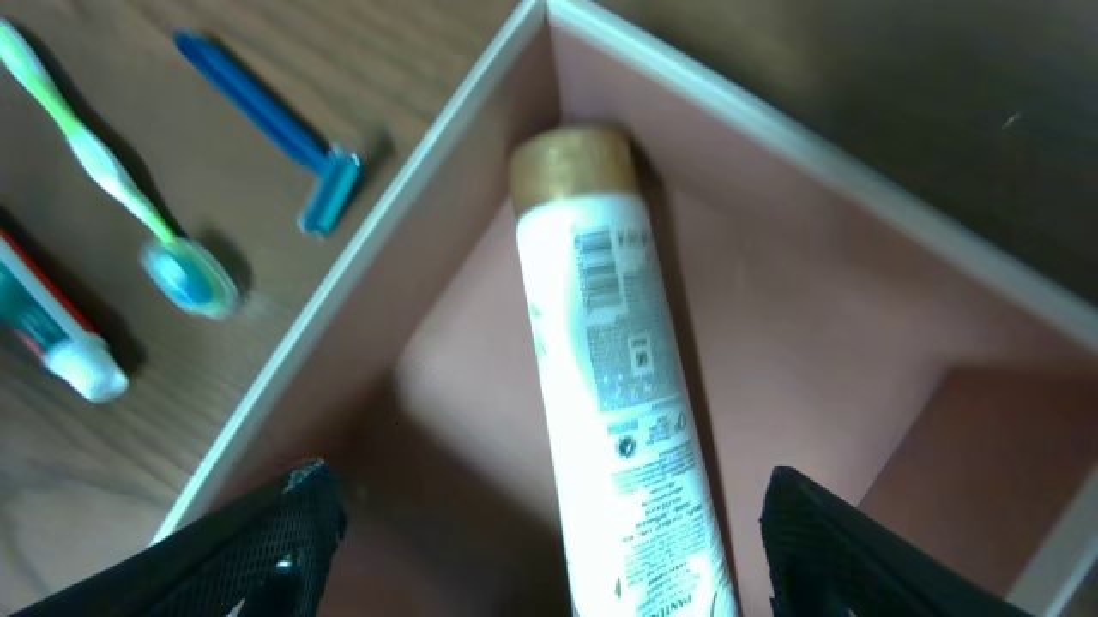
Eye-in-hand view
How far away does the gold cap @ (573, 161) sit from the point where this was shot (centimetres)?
Approx. 19.5 centimetres
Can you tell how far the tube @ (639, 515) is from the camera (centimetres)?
Approx. 18.7 centimetres
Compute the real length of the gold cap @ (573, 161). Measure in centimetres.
Approx. 4.4 centimetres
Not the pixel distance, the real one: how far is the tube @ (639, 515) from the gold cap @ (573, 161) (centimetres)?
Approx. 12.3 centimetres
